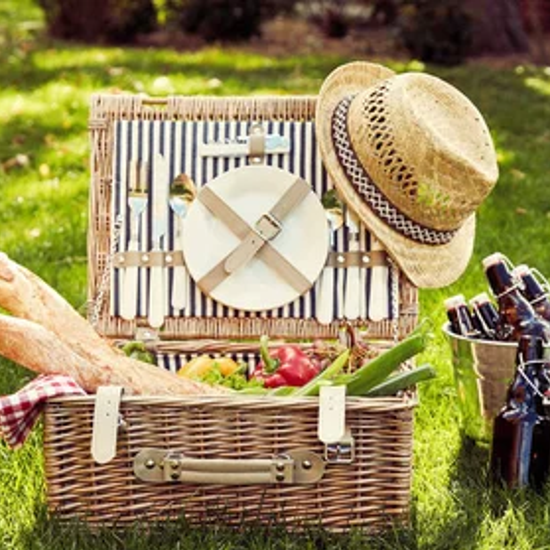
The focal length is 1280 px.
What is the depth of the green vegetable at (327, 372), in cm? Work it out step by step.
Opposite edges: (301, 395), (350, 354)
Real size ≈ 14.8 cm
Size in pixels = √((350 - 301)² + (395 - 354)²) = 64 px
Depth = focal length × real size / size in pixels = 1280 × 14.8 / 64 = 296.0 cm
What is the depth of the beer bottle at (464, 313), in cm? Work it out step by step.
Opposite edges: (453, 295), (469, 337)
Real size ≈ 11.2 cm
Size in pixels = √((469 - 453)² + (337 - 295)²) = 45 px
Depth = focal length × real size / size in pixels = 1280 × 11.2 / 45 = 318.6 cm
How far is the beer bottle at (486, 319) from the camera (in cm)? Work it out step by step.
Opposite edges: (478, 293), (499, 340)
Real size ≈ 12.7 cm
Size in pixels = √((499 - 478)² + (340 - 293)²) = 51 px
Depth = focal length × real size / size in pixels = 1280 × 12.7 / 51 = 318.7 cm
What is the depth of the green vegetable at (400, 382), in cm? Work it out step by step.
Opposite edges: (366, 395), (431, 366)
Real size ≈ 15.9 cm
Size in pixels = √((431 - 366)² + (395 - 366)²) = 71 px
Depth = focal length × real size / size in pixels = 1280 × 15.9 / 71 = 286.6 cm
